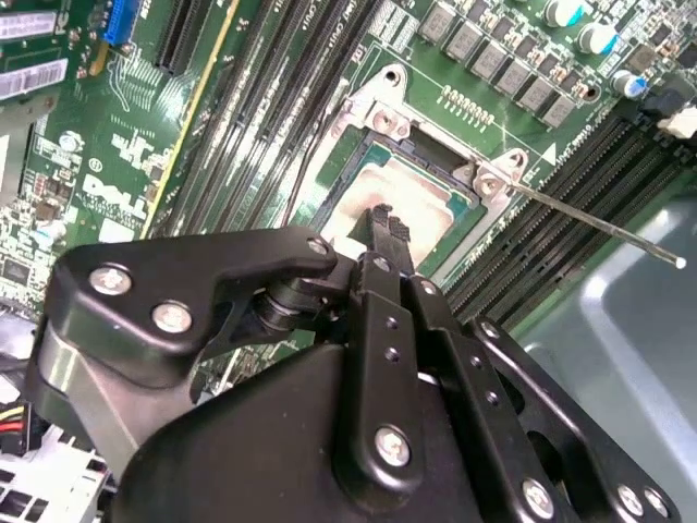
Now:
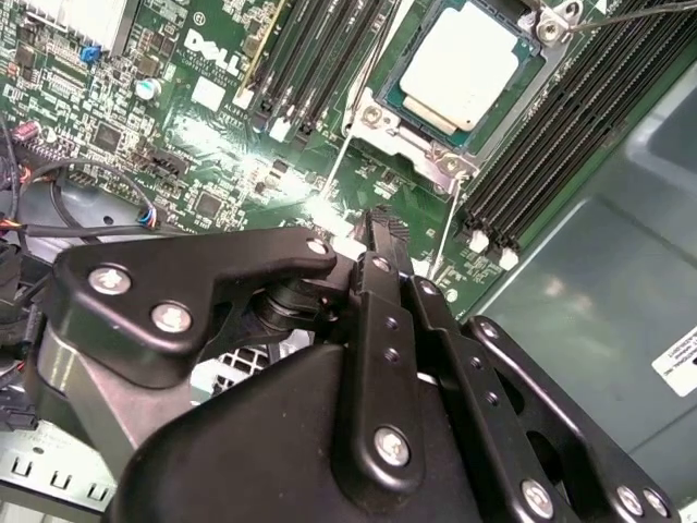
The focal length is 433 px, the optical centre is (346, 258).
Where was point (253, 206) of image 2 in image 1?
hidden
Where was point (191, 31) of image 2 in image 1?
[88, 176]
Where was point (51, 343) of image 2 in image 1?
on the gripper
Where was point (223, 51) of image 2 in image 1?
[127, 195]
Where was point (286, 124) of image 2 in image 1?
hidden
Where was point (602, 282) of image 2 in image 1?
hidden
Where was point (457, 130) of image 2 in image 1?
hidden
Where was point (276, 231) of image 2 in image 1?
on the gripper
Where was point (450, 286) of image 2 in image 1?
hidden
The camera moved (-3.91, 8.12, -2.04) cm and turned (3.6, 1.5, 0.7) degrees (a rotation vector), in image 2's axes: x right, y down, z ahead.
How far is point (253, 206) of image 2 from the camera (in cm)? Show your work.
Same point in image 1: hidden, so can't triangulate
Estimated depth ~ 23.2 cm
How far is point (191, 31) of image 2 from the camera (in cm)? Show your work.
Same point in image 1: (88, 176)
Lens distortion: small
With the camera's turn undone = (88, 176) rotated by (-3.6, -1.5, -0.7) degrees = (74, 206)
Parallax in y = 206 - 31 = 175 px
Pixels from centre = 206 - 258 = -52 px
Depth = (focal length * move down - pixels from centre * move ahead) / parallax = (433 * 8.12 - (-52) * (-2.04)) / 175 = (3515.96 - 106.08) / 175 = 3409.88 / 175 = 19.5 cm
